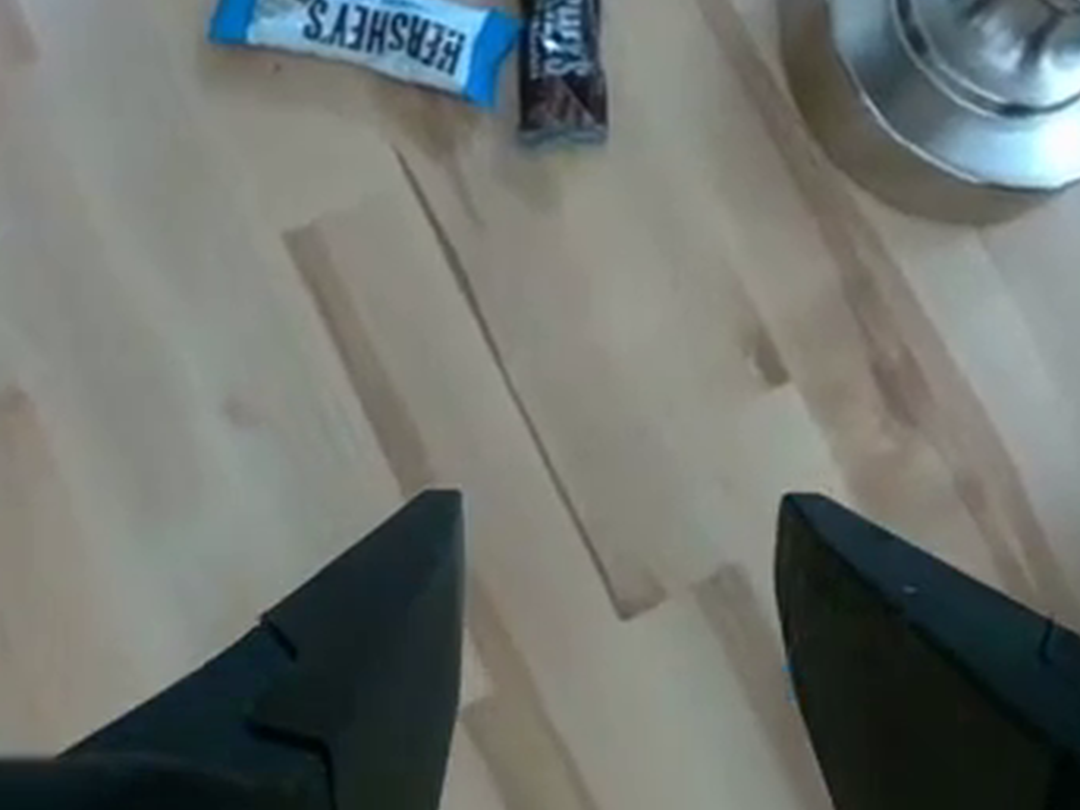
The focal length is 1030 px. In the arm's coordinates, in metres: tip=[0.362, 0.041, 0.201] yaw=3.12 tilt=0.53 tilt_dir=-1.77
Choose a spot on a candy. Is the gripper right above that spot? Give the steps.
Candy: pixel (309, 7)
Going straight down, the gripper lands at: (515, 548)
Gap right in the image ~ -0.067 m
Gap up in the image ~ 0.165 m
Image right, in the arm's axes = (cos(yaw), sin(yaw)) = (cos(3.12), sin(3.12)) = (-1.000, 0.022)
Image up, in the arm's axes = (-sin(yaw), cos(yaw)) = (-0.022, -1.000)
Move = gap right * image right + gap up * image up = -0.067 * (-1.000, 0.022) + 0.165 * (-0.022, -1.000) = (0.063, -0.166) m
Goal = tip + move = (0.362, 0.041) + (0.063, -0.166) = (0.425, -0.125) m
Length of the move = sqrt(0.063**2 + (-0.166)**2) = 0.178 m
Lined up (within 0.02 m)? 0.178 >= 0.02, so no
